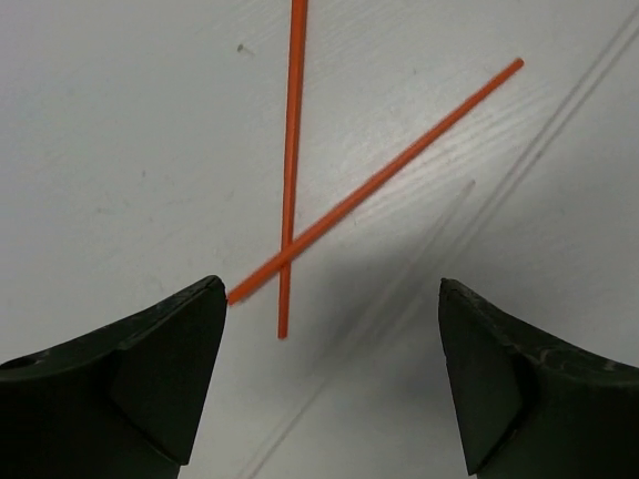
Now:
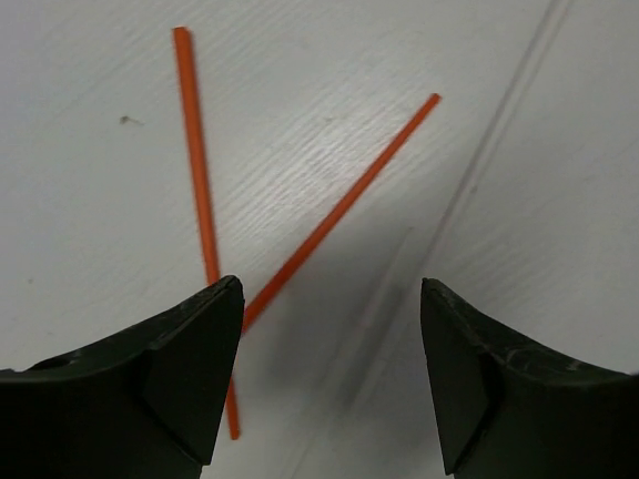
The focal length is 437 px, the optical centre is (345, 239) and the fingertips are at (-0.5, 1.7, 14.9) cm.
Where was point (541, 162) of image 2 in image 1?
[612, 140]
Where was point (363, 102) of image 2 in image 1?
[450, 58]
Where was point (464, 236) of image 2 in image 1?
[523, 198]
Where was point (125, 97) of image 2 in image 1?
[244, 29]
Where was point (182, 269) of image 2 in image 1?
[266, 184]
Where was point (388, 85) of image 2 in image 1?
[477, 45]
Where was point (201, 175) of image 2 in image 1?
[294, 107]
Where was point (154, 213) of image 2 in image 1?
[251, 133]
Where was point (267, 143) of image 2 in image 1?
[357, 85]
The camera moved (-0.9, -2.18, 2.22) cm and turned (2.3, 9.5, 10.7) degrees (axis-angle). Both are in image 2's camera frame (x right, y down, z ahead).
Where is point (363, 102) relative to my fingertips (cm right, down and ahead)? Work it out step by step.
Match in image 1: (450, 58)
Lens distortion: small
Without the rotation = (450, 58) rotated by (-2.3, -9.5, -10.7) degrees = (343, 72)
Disparity in y = 72 - 102 = -30 px
Pixels from centre = 72 - 239 = -167 px
Depth = (focal length * move down - pixels from centre * move ahead) / disparity = (437 * (-2.18) - (-167) * 2.22) / (-30) = (-952.66 - (-370.74)) / (-30) = -581.92 / (-30) = 19.4 cm
Right of the camera = (x - centre x) * depth / focal length = (363 - 345) * 19.4 / 437 = 0.8 cm
Down from the camera = (y - centre y) * depth / focal length = (102 - 239) * 19.4 / 437 = -6.1 cm
Offset = (right, down, depth) - fingertips = (0.8, -6.1, 19.4) - (-0.5, 1.7, 14.9) = (1.3, -7.8, 4.5) cm
Would closing now pinch that exact spot? no
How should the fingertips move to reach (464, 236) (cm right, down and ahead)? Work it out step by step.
Match in image 1: (523, 198)
Lens distortion: small
Without the rotation = (523, 198) rotated by (-2.3, -9.5, -10.7) degrees = (435, 193)
Disparity in y = 193 - 236 = -43 px
Pixels from centre = 193 - 239 = -46 px
Depth = (focal length * move down - pixels from centre * move ahead) / disparity = (437 * (-2.18) - (-46) * 2.22) / (-43) = (-952.66 - (-102.12)) / (-43) = -850.54 / (-43) = 19.8 cm
Right of the camera = (x - centre x) * depth / focal length = (464 - 345) * 19.8 / 437 = 5.4 cm
Down from the camera = (y - centre y) * depth / focal length = (236 - 239) * 19.8 / 437 = -0.1 cm
Offset = (right, down, depth) - fingertips = (5.4, -0.1, 19.8) - (-0.5, 1.7, 14.9) = (5.9, -1.8, 4.9) cm
Would closing now pinch that exact spot? no
